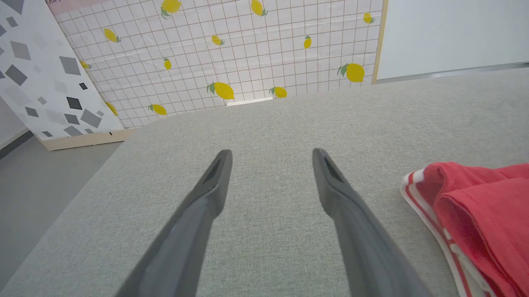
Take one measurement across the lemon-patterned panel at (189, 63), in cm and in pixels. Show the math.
Physical span ≈ 125.4 cm
Endpoints: (87, 63), (374, 63)
Span in the image = 374 - 87 = 287 px
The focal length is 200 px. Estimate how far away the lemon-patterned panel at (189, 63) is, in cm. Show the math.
Distance from the camera = focal length · physical span / span in the image = 200 · 125.4 / 287 = 87.4 cm
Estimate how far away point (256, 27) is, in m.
0.78
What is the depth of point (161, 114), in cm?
100.6
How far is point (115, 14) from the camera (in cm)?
74.2
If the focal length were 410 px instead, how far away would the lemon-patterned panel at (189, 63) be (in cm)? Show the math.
Distance from the camera = focal length · physical span / span in the image = 410 · 125.4 / 287 = 179.1 cm
